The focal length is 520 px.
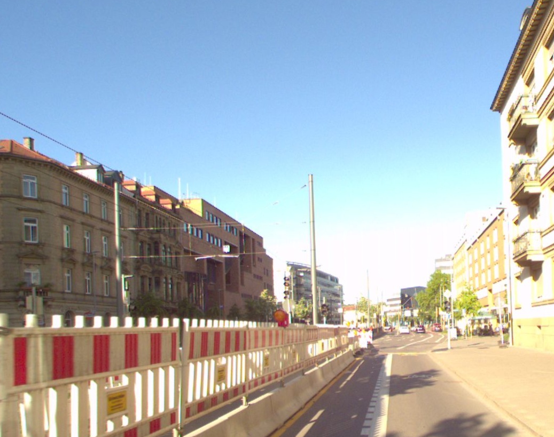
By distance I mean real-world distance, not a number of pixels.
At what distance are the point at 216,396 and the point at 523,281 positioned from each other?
2488 cm

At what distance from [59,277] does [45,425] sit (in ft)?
161

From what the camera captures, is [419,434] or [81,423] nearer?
[81,423]

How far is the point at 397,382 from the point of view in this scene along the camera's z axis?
13233mm

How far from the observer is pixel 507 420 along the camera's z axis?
7353 millimetres

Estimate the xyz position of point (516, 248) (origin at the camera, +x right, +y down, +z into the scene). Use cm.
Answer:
(1221, 133, 2481)

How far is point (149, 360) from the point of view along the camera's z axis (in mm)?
4367

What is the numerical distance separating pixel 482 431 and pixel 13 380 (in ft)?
19.7

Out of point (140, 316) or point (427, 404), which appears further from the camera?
point (140, 316)

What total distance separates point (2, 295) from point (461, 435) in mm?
46090

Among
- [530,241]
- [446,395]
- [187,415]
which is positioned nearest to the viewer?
[187,415]

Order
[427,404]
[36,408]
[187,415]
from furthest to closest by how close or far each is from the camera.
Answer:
[427,404]
[187,415]
[36,408]

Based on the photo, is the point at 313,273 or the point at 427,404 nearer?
the point at 427,404

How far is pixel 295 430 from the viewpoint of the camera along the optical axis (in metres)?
7.32

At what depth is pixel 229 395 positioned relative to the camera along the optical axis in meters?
6.17

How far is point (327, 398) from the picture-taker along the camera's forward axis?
1057 cm

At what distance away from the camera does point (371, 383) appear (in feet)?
43.0

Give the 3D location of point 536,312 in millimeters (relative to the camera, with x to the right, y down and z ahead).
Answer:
(12897, 4374, 23564)

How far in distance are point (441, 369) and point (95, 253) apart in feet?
145

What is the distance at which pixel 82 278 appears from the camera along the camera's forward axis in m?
52.0

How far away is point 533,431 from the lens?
6299 mm

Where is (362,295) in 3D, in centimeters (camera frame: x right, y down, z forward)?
(1195, 1020, 6990)

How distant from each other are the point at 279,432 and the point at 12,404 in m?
4.98
